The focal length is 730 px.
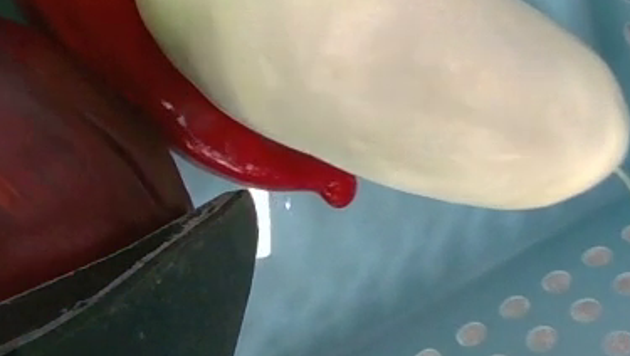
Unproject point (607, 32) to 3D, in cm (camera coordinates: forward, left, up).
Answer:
(18.9, -8.1, 4.0)

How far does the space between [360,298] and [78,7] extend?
11.3 cm

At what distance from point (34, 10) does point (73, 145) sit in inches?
1.32

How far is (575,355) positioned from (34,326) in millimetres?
136

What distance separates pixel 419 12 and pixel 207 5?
0.037 m

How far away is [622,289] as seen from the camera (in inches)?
7.53

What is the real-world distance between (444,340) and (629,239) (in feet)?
0.204

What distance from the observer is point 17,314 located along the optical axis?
0.319 ft

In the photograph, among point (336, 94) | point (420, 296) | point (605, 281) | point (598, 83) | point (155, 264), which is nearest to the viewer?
point (155, 264)

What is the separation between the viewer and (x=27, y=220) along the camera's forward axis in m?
0.125

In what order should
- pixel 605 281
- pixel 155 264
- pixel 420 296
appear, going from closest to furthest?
1. pixel 155 264
2. pixel 605 281
3. pixel 420 296

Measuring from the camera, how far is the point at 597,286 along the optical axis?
19.6 cm

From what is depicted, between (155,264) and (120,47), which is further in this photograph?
(120,47)

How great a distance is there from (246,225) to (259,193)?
4.7 centimetres

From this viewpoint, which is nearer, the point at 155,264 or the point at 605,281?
the point at 155,264

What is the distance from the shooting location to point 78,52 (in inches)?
5.76

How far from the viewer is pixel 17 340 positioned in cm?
8.7

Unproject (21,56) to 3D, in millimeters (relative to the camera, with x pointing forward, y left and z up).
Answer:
(134, 48, 21)

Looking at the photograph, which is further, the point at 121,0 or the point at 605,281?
the point at 605,281

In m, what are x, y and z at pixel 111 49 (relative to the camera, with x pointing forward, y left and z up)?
(0.146, 0.037, 0.024)

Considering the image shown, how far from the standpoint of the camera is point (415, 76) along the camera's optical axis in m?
0.137

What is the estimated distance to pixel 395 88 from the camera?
13.7cm

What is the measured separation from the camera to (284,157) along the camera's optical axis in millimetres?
169
